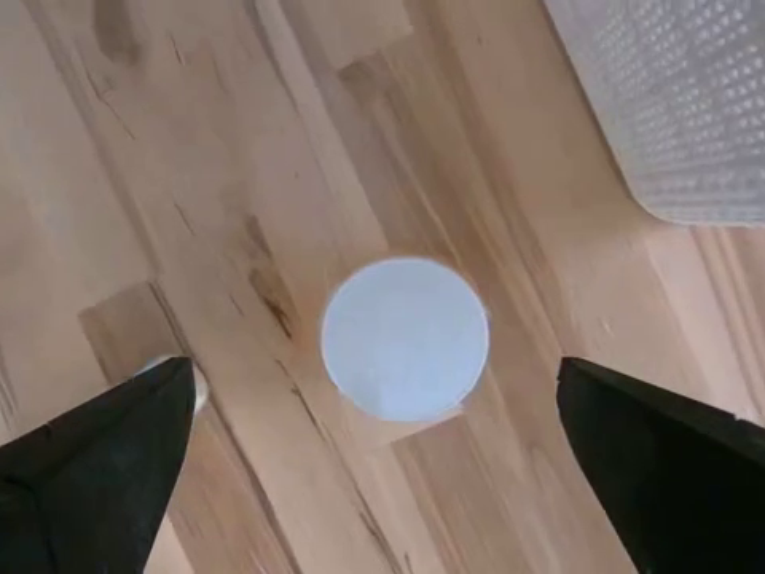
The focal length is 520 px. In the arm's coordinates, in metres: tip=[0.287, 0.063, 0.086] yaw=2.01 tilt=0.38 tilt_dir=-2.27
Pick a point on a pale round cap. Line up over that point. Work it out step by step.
Pale round cap: at (405, 338)
Spot straight below the gripper: (392, 355)
Error right in the picture ≈ 0.003 m
Error up in the picture ≈ 0.005 m
Picture right, in the arm's axes = (cos(yaw), sin(yaw)) = (cos(2.01), sin(2.01)) = (-0.425, 0.905)
Picture up, in the arm's axes = (-sin(yaw), cos(yaw)) = (-0.905, -0.425)
Move = error right · picture right + error up · picture up = 0.003 · (-0.425, 0.905) + 0.005 · (-0.905, -0.425) = (-0.006, 0.001) m
Target = tip + move = (0.287, 0.063) + (-0.006, 0.001) = (0.281, 0.064) m
Length of the move = √((-0.006)² + 0.001²) = 0.006 m
Already lined up (within 0.02 m)? 0.006 < 0.02, so yes
